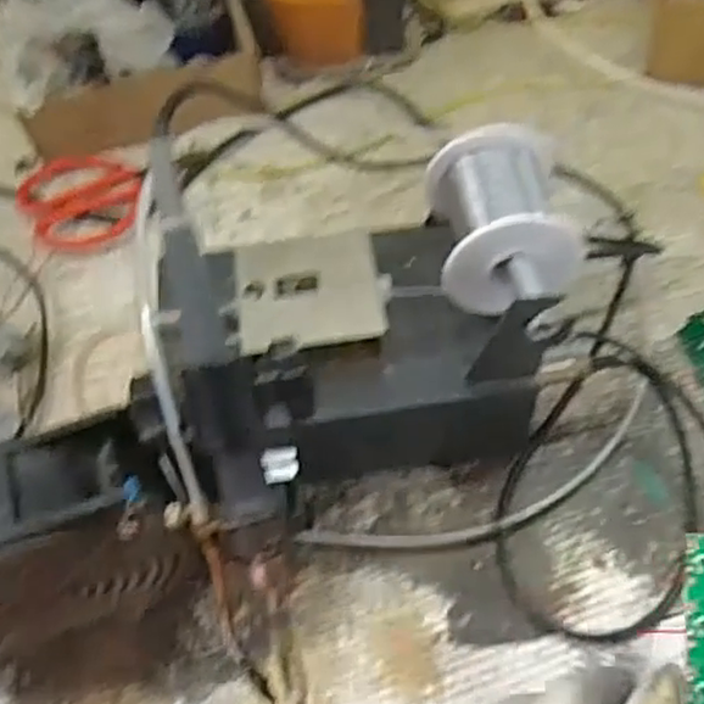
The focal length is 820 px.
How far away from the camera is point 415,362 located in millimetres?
395

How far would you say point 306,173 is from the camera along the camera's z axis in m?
0.56

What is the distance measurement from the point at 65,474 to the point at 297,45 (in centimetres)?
40.1

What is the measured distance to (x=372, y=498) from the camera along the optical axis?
1.414ft

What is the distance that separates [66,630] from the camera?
0.39 m

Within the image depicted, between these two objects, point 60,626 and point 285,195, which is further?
point 285,195

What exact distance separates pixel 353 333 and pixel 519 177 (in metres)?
0.11

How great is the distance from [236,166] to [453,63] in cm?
19.0

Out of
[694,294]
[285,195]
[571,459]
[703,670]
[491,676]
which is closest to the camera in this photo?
[703,670]

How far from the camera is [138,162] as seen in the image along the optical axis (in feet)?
1.84

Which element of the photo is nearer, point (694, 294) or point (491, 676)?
point (491, 676)

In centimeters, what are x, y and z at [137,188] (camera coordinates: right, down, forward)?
(-14.4, -11.0, 55.4)

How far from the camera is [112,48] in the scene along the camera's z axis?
1.778ft

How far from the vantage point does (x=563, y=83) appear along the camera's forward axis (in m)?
0.60

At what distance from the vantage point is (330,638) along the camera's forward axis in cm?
39.5

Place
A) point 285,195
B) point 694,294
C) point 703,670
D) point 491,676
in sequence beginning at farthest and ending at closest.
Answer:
point 285,195, point 694,294, point 491,676, point 703,670

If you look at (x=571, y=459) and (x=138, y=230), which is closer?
(x=571, y=459)

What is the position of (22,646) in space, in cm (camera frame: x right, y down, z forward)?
(-14.7, 13.1, 38.3)

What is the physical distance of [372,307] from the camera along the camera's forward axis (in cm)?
38.5

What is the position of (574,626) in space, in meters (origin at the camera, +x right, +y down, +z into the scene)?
(0.105, 0.130, 0.390)

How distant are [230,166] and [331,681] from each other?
34.1 cm

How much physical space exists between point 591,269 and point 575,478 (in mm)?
141

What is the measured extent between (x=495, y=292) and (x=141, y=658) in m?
0.24
